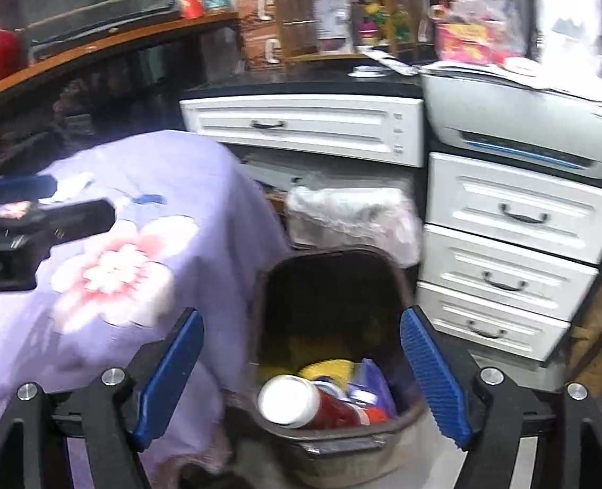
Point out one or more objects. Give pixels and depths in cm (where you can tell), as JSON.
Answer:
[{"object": "clear plastic bag", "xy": [349, 216]}, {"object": "purple wrapper", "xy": [376, 386], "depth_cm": 48.1}, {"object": "grey-white printer", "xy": [524, 126], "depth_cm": 42.0}, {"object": "dark trash bin", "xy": [329, 285], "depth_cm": 52.7}]

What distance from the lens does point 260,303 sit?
1.389ft

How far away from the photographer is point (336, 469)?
1.409ft

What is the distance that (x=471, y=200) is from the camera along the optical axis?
0.592m

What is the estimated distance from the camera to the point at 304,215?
0.842 metres

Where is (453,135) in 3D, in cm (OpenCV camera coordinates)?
(28.3, -19.9, 53.4)

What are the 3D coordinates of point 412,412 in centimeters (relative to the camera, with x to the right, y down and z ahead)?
(10.6, 16.3, 27.1)

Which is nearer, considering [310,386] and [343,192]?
[310,386]

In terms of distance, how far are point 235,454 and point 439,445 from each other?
516mm

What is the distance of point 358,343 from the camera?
1.976 ft

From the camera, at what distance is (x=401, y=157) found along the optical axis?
2.082ft

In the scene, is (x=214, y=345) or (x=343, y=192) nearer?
(x=214, y=345)

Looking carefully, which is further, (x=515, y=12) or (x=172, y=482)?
(x=515, y=12)

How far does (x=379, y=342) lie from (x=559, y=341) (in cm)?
51.9

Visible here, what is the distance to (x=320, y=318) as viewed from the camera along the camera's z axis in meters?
0.568

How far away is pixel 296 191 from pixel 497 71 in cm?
58.5

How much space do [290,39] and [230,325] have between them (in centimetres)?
93.7

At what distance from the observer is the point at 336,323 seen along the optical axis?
0.578m
